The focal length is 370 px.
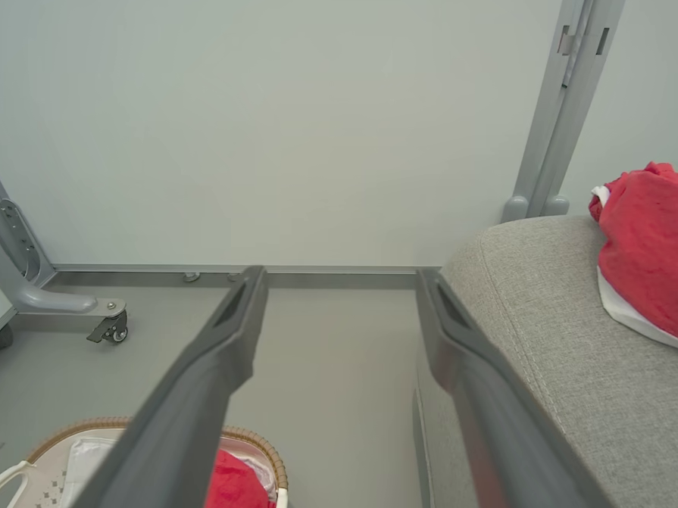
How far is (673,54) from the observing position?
0.514 meters

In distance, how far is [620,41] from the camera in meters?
0.510

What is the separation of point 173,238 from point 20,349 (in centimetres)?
36.8

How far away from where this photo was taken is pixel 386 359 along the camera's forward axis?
2.162 feet

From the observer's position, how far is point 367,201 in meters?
0.672

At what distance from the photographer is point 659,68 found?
1.726ft

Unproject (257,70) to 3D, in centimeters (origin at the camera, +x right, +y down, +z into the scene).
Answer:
(-12.2, -27.6, 54.8)

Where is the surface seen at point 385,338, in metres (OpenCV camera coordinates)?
(0.088, 0.159, 0.699)

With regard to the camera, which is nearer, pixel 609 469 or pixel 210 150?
pixel 609 469

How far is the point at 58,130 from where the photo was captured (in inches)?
23.84

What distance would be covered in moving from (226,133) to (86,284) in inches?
21.06

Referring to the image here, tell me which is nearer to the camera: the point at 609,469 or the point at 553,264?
the point at 609,469

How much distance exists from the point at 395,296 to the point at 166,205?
0.493m

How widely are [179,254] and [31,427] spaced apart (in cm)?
37.4

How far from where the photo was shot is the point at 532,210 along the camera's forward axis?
0.669 meters

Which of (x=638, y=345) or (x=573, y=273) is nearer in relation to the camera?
(x=638, y=345)

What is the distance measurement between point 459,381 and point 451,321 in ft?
0.045

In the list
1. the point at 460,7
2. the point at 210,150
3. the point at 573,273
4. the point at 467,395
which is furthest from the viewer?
the point at 210,150

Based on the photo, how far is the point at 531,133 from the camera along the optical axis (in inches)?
23.43

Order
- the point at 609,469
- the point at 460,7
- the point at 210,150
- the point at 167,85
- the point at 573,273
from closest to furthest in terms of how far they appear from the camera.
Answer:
the point at 609,469, the point at 573,273, the point at 460,7, the point at 167,85, the point at 210,150

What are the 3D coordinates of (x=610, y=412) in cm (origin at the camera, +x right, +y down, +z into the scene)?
(15.9, 9.3, 21.8)

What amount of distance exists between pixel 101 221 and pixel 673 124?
39.93 inches

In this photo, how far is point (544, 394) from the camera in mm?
245
